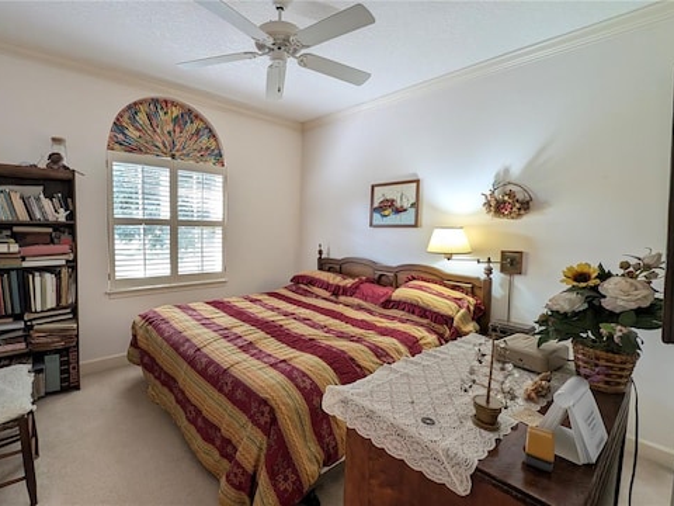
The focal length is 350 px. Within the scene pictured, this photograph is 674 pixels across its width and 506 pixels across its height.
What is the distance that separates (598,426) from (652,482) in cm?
186

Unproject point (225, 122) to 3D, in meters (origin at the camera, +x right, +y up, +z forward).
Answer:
(-1.30, 1.48, 3.90)

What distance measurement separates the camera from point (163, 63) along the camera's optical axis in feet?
9.54

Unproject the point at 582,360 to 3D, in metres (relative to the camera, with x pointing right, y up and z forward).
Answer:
(0.87, -0.39, 1.40)

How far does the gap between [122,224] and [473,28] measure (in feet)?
11.0

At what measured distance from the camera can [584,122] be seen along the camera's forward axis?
270 cm

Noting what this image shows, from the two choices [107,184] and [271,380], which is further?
[107,184]

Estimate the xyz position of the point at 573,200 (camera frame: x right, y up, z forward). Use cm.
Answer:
(167, 38, 277)

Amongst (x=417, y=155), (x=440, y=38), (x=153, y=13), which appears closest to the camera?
(x=153, y=13)

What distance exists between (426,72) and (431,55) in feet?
1.02

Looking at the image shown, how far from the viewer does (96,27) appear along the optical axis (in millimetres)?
2334

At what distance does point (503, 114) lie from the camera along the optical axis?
10.1 ft

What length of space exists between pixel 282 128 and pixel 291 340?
10.2 ft

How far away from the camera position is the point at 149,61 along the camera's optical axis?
2849mm

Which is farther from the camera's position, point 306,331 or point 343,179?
point 343,179

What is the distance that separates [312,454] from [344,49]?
2.74 meters

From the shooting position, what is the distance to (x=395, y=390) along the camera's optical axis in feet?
4.15

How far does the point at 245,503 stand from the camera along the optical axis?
62.4 inches

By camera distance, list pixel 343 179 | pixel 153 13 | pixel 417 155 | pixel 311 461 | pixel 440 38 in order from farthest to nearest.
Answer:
pixel 343 179 > pixel 417 155 > pixel 440 38 > pixel 153 13 > pixel 311 461

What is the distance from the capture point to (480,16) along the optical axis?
2.41 metres

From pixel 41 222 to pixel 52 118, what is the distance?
96 cm

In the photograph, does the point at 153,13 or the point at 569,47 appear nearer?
the point at 153,13

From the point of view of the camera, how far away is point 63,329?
261 centimetres
